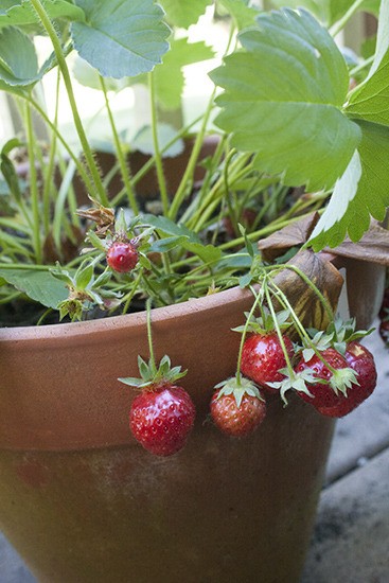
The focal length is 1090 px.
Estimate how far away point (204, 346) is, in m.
0.40
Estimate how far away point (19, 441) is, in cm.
41.7
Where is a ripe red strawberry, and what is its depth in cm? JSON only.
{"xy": [363, 378], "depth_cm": 38.6}
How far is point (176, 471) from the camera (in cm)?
43.0
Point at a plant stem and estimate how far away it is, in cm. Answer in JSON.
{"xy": [33, 188], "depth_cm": 52.6}
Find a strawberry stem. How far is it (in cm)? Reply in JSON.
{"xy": [246, 329], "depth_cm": 38.4}
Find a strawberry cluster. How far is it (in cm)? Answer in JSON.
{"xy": [298, 372], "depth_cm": 37.4}
